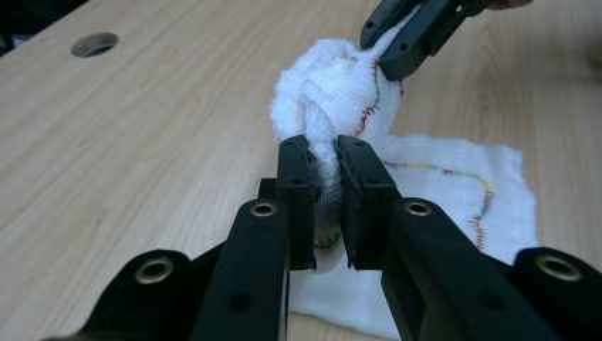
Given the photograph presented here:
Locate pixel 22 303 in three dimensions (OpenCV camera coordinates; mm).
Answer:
(-161, 76, 177)

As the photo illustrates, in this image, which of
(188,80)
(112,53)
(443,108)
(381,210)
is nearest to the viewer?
(381,210)

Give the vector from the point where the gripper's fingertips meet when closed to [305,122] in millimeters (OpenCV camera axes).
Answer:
(-3, -12, 3)

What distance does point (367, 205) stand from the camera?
78 millimetres

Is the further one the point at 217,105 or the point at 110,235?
the point at 217,105

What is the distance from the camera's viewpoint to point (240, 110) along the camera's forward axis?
0.264 metres

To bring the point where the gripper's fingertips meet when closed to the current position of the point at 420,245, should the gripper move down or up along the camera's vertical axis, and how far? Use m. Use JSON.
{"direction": "down", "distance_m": 0.020}

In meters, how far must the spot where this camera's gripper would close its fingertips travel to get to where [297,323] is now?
0.102

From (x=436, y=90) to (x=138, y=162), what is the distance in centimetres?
25.3

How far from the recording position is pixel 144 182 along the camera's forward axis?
0.734ft

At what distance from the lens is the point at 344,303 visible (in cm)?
16.8

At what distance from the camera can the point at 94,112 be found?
27.1 cm

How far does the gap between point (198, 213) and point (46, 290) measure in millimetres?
95

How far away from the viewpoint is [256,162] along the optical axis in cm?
22.9

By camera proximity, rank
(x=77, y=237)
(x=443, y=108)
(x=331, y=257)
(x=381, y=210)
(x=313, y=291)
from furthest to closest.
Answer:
(x=443, y=108), (x=77, y=237), (x=313, y=291), (x=331, y=257), (x=381, y=210)

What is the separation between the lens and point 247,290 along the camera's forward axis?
5.3cm

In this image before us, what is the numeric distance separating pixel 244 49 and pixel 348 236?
0.279 meters

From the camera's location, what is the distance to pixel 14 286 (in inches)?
7.19

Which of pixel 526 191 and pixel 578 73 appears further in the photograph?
pixel 578 73

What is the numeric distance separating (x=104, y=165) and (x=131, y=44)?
0.561 feet

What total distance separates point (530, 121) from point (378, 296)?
0.189 meters

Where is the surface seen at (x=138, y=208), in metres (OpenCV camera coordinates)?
(-0.112, 0.026, 0.211)

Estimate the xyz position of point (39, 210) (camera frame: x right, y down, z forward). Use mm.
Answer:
(-183, 28, 213)

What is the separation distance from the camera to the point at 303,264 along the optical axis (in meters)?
0.085

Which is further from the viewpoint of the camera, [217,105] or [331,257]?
[217,105]

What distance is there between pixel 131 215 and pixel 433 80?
0.268m

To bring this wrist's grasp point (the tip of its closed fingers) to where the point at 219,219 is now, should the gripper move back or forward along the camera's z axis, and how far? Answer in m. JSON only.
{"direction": "forward", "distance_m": 0.095}
